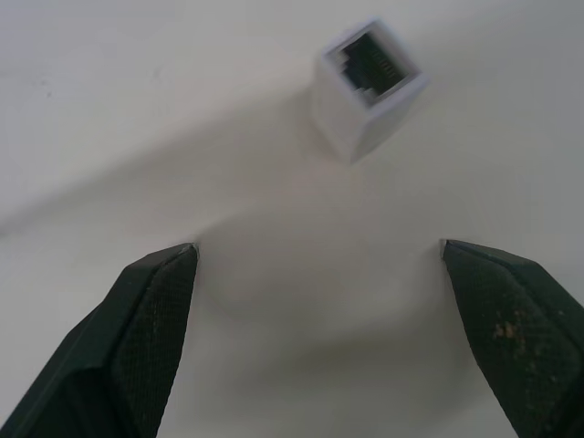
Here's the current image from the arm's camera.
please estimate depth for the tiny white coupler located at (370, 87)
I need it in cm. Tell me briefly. Roughly 8.7 cm from the viewpoint.
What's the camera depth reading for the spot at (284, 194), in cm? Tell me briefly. Around 10.9 cm.
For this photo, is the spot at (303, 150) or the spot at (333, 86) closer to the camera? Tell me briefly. I'd say the spot at (333, 86).
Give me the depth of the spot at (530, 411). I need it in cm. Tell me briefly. I'd say 6.5 cm.
